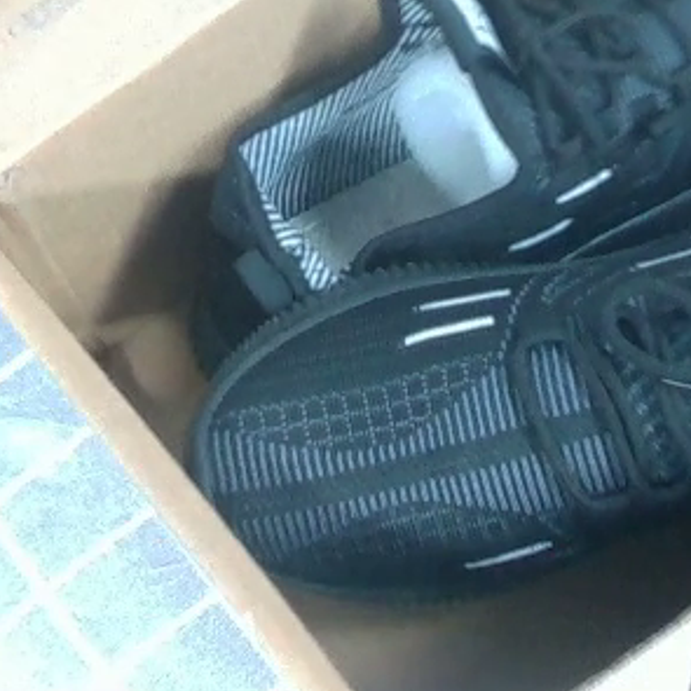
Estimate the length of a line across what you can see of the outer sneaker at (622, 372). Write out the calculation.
Physical span: about 7.6 cm
Opposite edges: (595, 259), (659, 520)
Span in pixels = sqrt((659 - 595)^2 + (520 - 259)^2) = 269 px
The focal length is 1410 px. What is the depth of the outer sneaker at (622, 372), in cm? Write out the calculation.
Distance from the camera = focal length * physical span / span in pixels = 1410 * 7.6 / 269 = 39.8 cm
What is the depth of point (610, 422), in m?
0.386
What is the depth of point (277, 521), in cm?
40.0
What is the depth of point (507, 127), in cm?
44.0
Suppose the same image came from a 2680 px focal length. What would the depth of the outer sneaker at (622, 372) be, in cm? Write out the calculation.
Distance from the camera = focal length * physical span / span in pixels = 2680 * 7.6 / 269 = 75.7 cm
